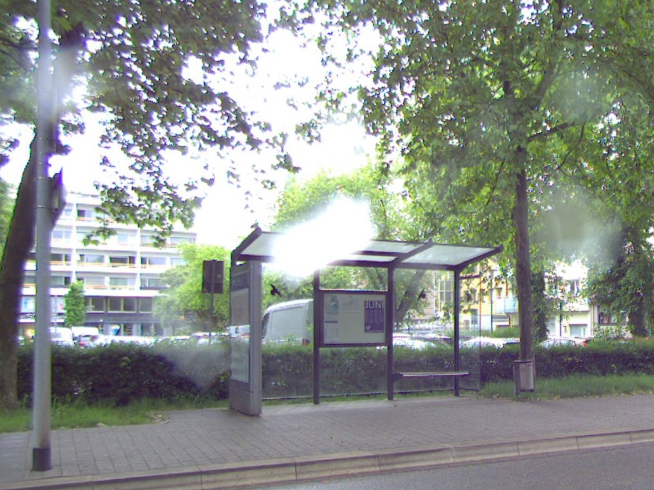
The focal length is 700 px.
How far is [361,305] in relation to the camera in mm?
13354

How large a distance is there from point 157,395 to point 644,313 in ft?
65.5

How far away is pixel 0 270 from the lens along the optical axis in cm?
1203

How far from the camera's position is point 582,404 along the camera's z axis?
11.4 m

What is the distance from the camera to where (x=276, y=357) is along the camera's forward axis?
49.6 ft

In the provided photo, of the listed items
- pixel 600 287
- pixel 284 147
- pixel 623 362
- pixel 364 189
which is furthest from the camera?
pixel 364 189

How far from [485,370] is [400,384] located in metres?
2.45

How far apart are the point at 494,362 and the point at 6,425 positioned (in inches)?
419

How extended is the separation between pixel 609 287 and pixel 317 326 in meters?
16.4

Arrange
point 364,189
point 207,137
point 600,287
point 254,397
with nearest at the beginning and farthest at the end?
point 207,137
point 254,397
point 600,287
point 364,189

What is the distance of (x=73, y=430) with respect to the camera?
31.1 ft

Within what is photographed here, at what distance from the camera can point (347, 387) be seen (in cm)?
1497

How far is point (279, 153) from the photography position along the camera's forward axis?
47.8ft

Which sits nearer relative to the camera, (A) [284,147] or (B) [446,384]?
(A) [284,147]

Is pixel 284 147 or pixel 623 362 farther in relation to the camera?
pixel 623 362

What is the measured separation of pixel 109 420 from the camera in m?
10.4

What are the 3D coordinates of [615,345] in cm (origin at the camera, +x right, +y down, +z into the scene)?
(772, 257, 1776)

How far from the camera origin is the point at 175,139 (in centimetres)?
1784

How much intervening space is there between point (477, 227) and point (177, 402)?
789cm

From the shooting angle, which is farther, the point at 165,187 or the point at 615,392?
the point at 165,187

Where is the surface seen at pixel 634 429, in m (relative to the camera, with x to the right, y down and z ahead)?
(4.43, 2.56, 9.46)

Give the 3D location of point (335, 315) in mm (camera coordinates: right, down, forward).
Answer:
(180, 1266, 13176)

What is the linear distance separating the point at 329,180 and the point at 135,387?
92.3 feet
